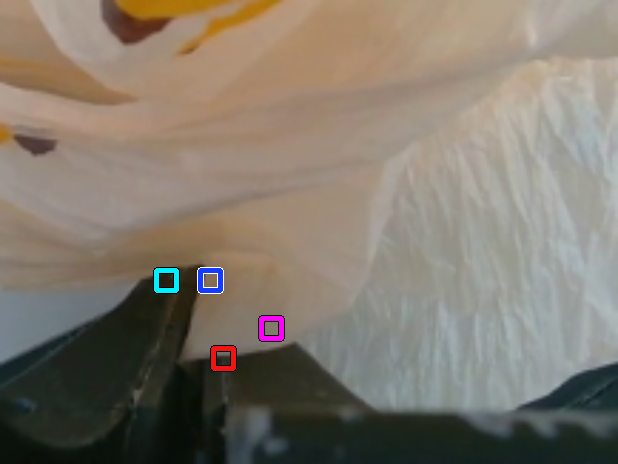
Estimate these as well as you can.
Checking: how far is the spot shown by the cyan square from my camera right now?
Roughly 11.9 cm
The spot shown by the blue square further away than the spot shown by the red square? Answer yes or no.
Yes
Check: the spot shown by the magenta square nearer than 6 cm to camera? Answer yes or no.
No
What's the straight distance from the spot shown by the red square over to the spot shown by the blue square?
Roughly 3.1 cm
